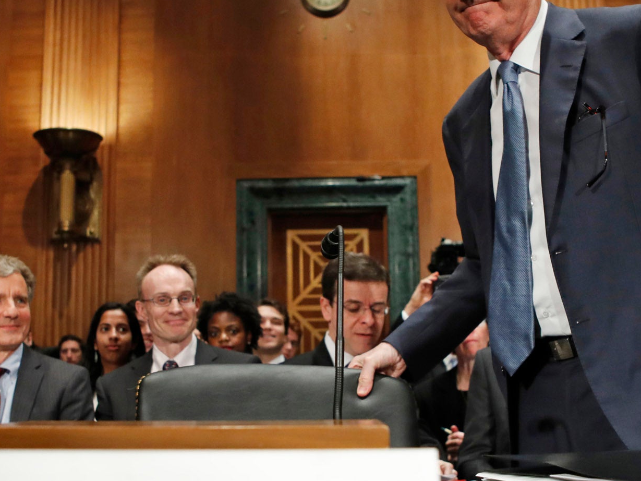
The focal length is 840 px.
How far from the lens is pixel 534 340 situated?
1.37m

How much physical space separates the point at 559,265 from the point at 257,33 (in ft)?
15.9

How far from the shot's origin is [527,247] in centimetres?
136

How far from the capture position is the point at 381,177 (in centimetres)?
571

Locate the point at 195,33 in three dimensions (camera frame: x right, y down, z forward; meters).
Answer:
(-0.88, -1.45, 5.91)

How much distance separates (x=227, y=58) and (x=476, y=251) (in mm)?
4561

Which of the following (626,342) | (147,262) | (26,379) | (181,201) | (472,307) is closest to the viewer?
(626,342)

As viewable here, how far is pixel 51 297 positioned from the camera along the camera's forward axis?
5542 mm

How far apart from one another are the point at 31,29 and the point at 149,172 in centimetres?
140

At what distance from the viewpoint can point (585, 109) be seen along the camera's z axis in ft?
4.63

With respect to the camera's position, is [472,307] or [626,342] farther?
[472,307]

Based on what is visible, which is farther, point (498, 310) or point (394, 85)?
point (394, 85)

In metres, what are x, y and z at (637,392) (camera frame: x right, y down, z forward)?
(0.47, 0.23, 1.25)

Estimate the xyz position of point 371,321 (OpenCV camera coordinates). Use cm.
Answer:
(20, 31, 319)

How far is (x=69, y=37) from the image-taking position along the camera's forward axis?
587 cm

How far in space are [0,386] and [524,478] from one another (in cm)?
253

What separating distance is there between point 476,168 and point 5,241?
15.9 feet

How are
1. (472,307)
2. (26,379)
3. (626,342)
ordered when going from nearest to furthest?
(626,342) → (472,307) → (26,379)

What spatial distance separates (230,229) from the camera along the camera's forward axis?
569cm

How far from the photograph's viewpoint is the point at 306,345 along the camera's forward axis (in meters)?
5.83

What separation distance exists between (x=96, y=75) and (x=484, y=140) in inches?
189

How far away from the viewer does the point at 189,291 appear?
11.4ft

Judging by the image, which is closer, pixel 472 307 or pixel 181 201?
pixel 472 307
